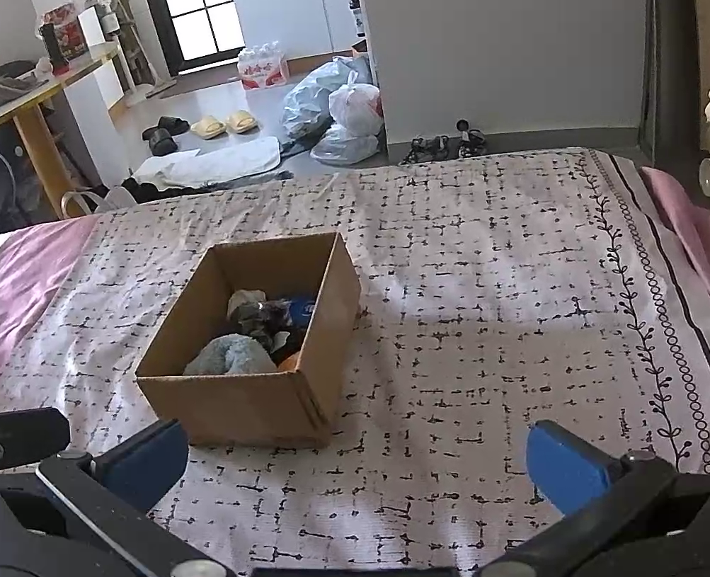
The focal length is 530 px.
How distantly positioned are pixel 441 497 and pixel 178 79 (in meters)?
3.45

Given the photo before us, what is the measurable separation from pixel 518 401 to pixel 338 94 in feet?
4.84

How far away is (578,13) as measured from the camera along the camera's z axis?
140.2 cm

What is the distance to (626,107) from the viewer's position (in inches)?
62.35

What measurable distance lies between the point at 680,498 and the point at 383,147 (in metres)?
1.82

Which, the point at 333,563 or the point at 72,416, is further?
the point at 72,416

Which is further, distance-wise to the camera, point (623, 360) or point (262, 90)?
point (262, 90)

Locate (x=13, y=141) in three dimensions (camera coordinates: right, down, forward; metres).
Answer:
(-1.052, -0.456, 1.335)

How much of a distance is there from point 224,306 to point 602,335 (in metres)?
0.41

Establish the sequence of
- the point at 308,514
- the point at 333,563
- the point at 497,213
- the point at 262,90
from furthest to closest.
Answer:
1. the point at 262,90
2. the point at 497,213
3. the point at 308,514
4. the point at 333,563

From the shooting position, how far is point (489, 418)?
444mm

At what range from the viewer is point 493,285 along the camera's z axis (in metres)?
0.58

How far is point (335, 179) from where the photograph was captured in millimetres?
821

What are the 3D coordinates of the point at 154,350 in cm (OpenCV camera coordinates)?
(-18.1, 5.6, 45.1)

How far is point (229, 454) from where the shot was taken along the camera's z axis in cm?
45.9

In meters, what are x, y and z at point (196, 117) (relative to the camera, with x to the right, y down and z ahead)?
(-0.822, -0.891, 2.553)

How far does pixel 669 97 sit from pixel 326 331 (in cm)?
65.3

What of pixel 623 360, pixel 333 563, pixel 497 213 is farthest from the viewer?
pixel 497 213

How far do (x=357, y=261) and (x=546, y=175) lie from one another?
306 millimetres

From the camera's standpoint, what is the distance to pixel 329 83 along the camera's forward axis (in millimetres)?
1843

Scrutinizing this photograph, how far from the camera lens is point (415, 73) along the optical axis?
5.261 feet

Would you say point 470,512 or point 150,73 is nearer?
point 470,512

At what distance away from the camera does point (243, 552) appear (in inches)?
15.15
